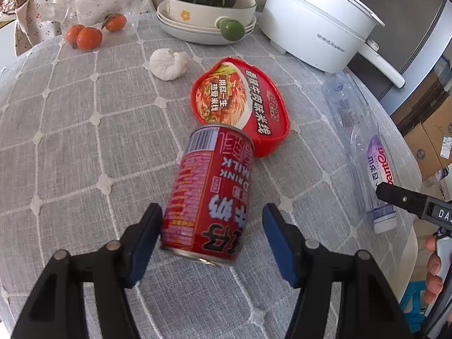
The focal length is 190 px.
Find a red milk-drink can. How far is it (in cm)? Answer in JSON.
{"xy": [207, 193], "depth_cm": 9.9}
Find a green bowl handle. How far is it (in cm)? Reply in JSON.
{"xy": [232, 28], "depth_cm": 19.8}
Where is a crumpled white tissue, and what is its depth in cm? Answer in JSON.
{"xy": [169, 63], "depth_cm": 19.1}
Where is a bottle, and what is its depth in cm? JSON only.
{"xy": [373, 162], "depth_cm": 15.7}
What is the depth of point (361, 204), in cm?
18.1
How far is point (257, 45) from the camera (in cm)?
30.1
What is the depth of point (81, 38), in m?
0.196
